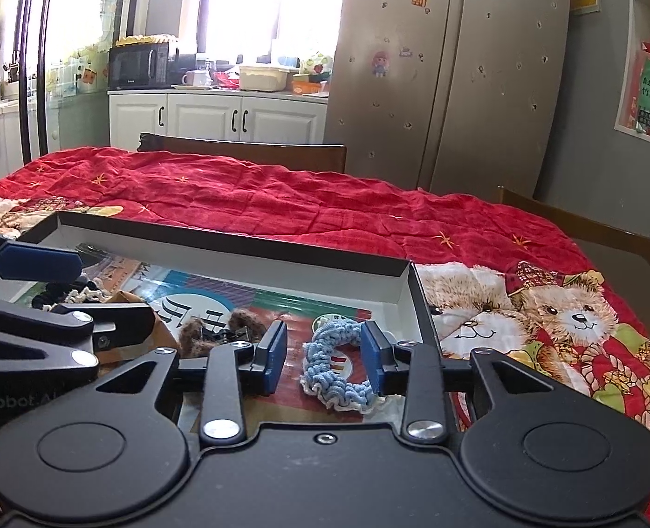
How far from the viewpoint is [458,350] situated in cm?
22.9

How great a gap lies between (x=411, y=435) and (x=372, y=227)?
342 mm

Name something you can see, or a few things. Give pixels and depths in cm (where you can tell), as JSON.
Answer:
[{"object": "blue knitted scrunchie", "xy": [316, 361], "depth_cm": 18.7}, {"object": "shallow black-rimmed tray", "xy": [234, 242], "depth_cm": 25.6}, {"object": "brown paper packet", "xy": [162, 326]}, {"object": "red bear-print quilt", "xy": [281, 202], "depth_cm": 39.7}, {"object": "brown fuzzy hair clip", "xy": [242, 322], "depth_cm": 17.0}]

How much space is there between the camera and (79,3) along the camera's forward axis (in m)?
1.175

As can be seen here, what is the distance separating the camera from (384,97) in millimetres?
1161

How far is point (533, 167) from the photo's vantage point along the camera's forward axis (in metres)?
1.196

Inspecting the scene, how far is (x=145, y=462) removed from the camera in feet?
0.143

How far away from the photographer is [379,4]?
98.1 centimetres

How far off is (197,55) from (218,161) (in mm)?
1783

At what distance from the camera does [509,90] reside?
1066 mm

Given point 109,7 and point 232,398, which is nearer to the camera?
point 232,398

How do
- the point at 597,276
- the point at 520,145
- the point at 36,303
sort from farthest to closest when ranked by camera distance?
the point at 520,145 → the point at 597,276 → the point at 36,303

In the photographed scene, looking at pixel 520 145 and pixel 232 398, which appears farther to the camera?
pixel 520 145

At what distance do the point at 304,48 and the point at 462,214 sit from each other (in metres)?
1.777

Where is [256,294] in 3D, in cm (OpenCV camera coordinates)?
(-5.0, 2.2, 24.7)

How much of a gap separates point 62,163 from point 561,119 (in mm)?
1632

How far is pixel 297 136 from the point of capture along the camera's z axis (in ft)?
5.320

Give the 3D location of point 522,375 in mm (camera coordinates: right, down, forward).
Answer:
(49, 28, 74)
